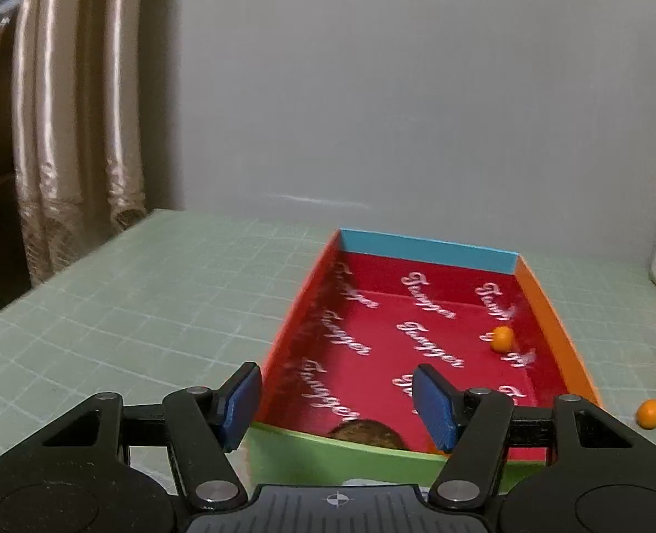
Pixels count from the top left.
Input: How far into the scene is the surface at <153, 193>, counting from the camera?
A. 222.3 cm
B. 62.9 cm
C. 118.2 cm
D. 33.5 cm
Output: B. 62.9 cm
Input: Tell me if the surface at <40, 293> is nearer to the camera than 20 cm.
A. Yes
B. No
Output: B. No
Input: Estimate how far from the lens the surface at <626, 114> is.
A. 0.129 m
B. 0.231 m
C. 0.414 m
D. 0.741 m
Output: C. 0.414 m
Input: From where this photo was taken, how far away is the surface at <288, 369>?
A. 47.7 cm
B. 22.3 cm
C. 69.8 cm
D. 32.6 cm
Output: B. 22.3 cm
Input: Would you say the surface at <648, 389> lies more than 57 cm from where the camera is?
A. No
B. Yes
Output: A. No
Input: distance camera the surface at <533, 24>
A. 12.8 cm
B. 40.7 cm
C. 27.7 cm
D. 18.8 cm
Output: B. 40.7 cm
